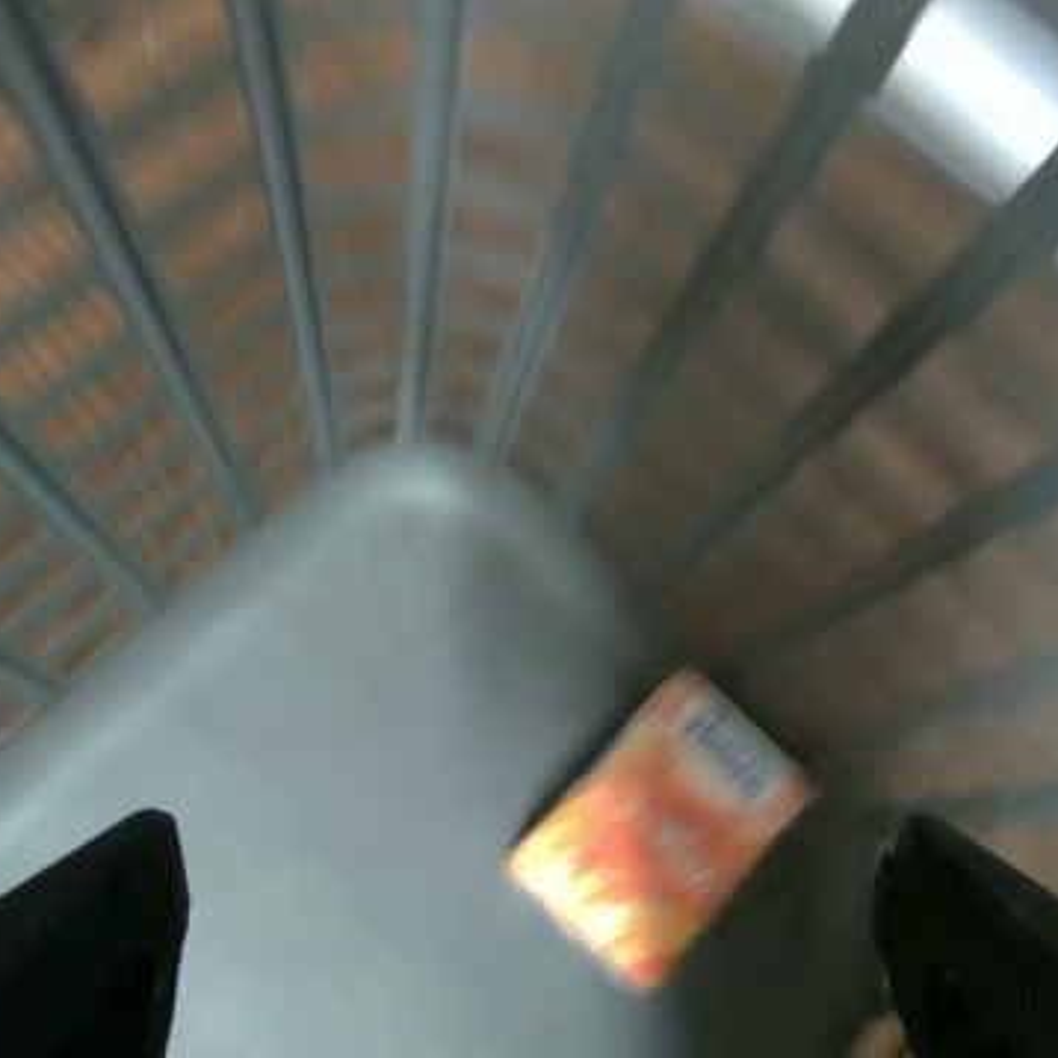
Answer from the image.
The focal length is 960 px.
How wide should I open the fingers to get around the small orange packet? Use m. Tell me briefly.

About 0.049 meters, judging by the image.

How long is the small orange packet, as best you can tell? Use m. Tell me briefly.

Best guess, 0.078 meters.

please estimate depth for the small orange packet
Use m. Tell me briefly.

It's about 0.260 meters away.

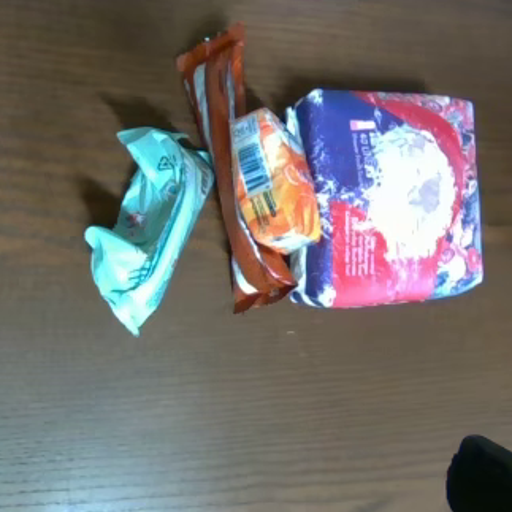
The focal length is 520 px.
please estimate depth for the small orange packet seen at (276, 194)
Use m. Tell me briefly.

It's about 0.278 meters away.

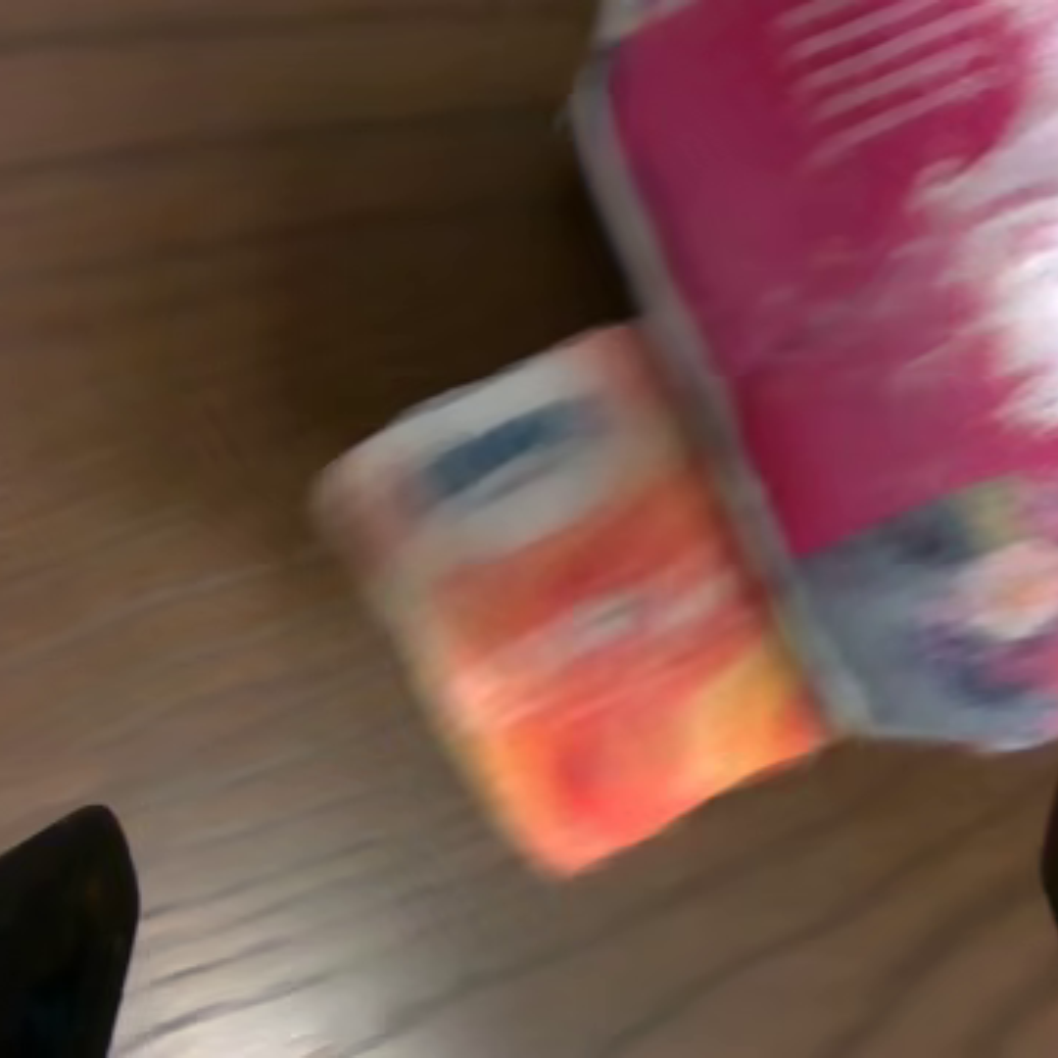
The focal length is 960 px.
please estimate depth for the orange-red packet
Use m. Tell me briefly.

It's about 0.137 meters away.

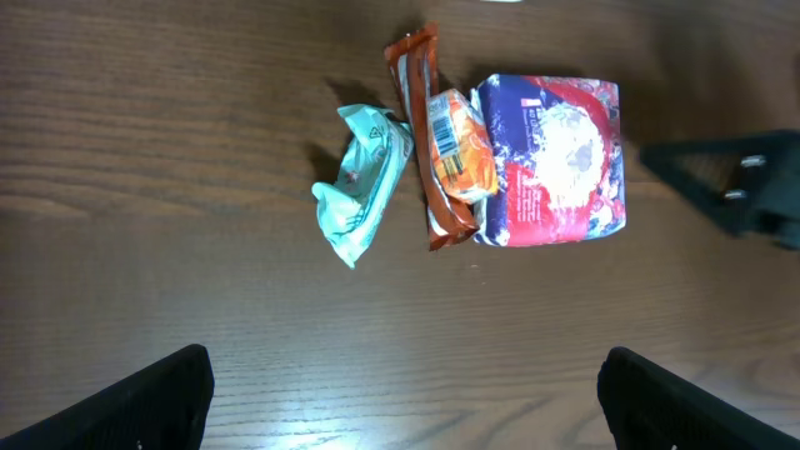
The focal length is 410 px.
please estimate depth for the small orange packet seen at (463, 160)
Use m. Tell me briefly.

It's about 0.279 meters away.

